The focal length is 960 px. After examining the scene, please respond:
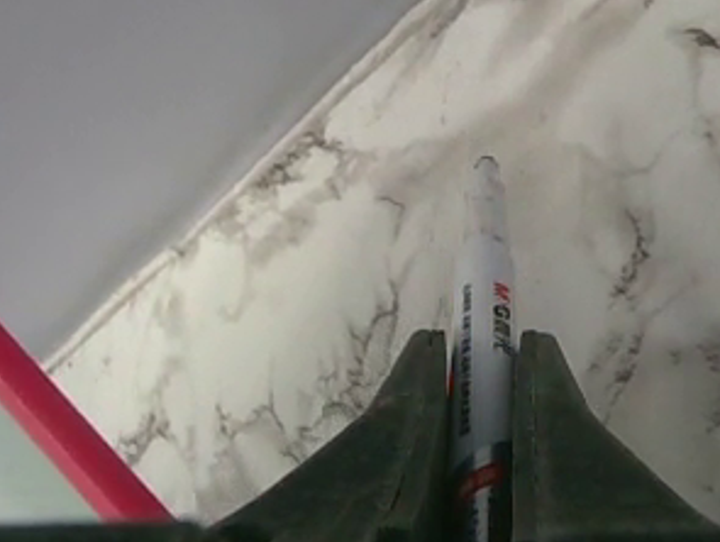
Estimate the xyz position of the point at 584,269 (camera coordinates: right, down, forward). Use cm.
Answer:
(5.2, 0.0, 21.7)

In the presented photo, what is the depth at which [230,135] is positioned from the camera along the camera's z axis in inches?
15.13

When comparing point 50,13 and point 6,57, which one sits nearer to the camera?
point 50,13

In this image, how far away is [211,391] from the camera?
41.7 cm

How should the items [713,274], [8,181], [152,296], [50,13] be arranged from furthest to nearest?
[152,296], [8,181], [50,13], [713,274]

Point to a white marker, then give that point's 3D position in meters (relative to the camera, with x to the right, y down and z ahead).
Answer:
(484, 242), at (0.019, -0.004, 0.147)

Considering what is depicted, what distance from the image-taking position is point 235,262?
401 millimetres

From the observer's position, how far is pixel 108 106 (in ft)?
1.16

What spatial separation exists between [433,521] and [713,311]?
4.89 inches

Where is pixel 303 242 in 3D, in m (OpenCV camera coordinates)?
(-0.019, -0.010, 0.347)

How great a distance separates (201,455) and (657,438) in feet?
0.87

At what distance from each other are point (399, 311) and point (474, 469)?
198 millimetres

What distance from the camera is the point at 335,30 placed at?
1.027 ft

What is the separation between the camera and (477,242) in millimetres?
148

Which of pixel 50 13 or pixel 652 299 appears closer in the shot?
pixel 652 299

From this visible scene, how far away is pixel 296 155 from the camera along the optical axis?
357mm

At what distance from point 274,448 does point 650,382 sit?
191 mm

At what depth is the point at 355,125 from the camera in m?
0.32
